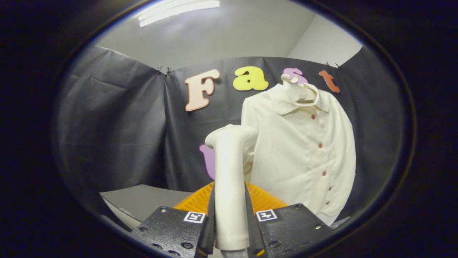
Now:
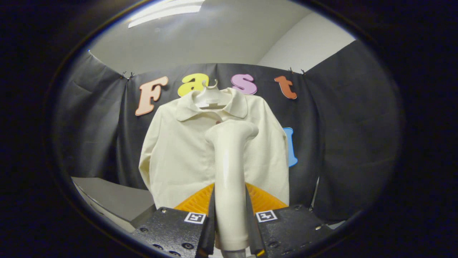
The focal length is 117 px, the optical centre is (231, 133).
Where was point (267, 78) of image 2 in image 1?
[312, 72]
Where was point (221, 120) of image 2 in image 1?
[315, 114]
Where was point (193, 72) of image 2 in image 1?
[243, 65]
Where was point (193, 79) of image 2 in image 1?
[246, 72]
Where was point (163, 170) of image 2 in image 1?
[271, 168]
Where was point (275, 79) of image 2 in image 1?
[319, 73]
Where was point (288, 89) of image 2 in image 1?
[331, 83]
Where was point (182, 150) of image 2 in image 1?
[290, 144]
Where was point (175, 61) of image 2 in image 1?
[206, 56]
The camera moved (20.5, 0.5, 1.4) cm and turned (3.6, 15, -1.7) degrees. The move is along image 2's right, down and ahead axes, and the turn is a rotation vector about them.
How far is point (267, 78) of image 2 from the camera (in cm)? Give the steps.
Match in image 1: (312, 72)
Lens distortion: too large to triangulate
Depth ≈ 88.3 cm
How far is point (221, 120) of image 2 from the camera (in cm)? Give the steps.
Match in image 1: (315, 114)
Lens distortion: too large to triangulate
Depth ≈ 33.7 cm
